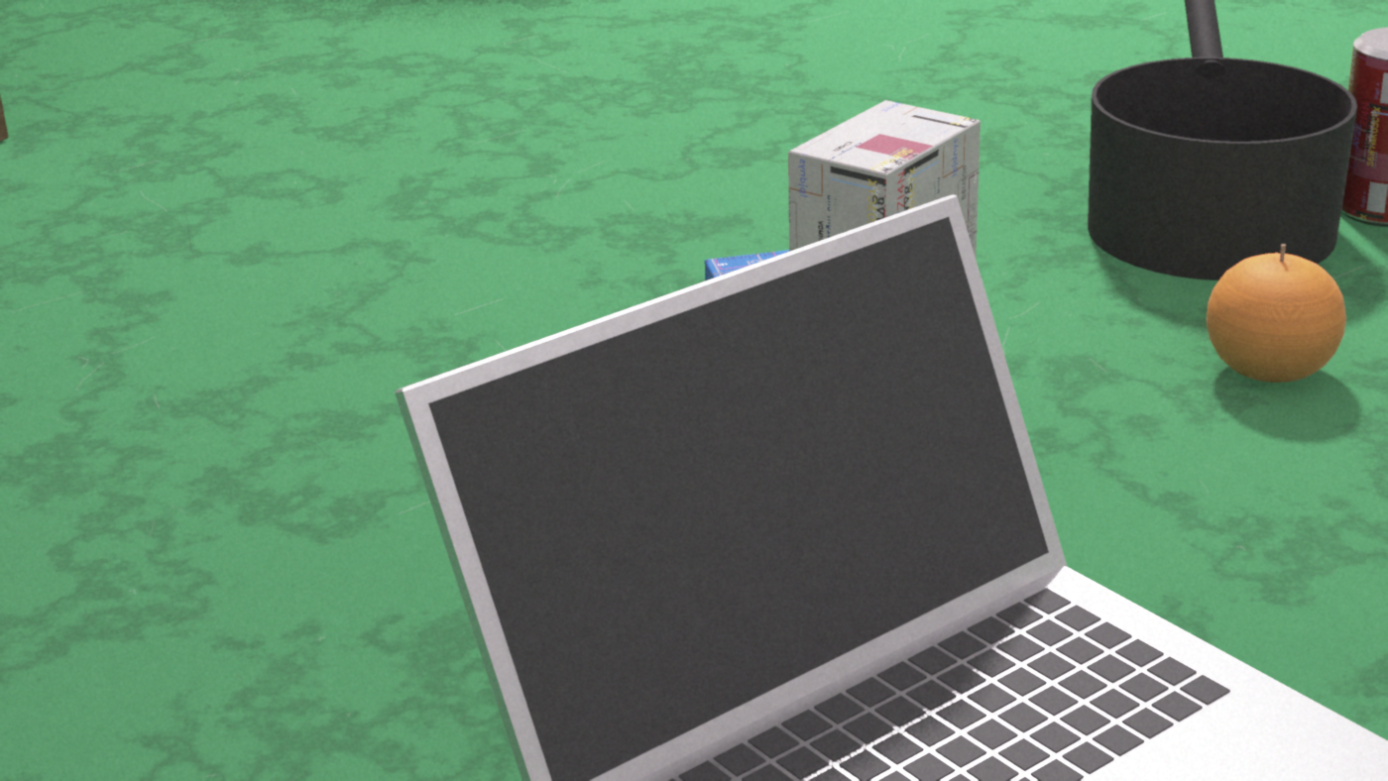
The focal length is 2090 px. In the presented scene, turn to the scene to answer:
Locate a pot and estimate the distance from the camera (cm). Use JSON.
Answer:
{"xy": [1216, 183], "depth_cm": 131.7}

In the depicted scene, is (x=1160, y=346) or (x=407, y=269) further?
(x=407, y=269)

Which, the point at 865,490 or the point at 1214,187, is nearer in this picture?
the point at 865,490

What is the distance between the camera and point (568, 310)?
1338 millimetres

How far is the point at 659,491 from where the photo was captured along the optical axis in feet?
2.965

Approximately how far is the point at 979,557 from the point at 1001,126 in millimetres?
686

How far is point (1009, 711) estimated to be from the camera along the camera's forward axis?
921 millimetres

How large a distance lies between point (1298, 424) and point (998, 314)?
214mm

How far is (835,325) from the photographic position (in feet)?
3.158

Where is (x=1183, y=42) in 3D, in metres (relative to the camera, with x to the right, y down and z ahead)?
(0.417, -0.297, 1.783)

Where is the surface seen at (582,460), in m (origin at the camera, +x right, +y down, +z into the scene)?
(-0.047, 0.030, 0.884)

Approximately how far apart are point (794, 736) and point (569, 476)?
0.153m

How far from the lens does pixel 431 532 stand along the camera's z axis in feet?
3.600

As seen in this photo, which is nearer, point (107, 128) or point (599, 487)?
point (599, 487)

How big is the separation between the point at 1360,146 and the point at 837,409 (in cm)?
60.8

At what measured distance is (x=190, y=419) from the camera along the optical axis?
4.002 feet

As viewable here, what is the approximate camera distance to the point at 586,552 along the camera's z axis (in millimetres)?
882

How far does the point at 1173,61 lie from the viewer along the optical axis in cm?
144.9
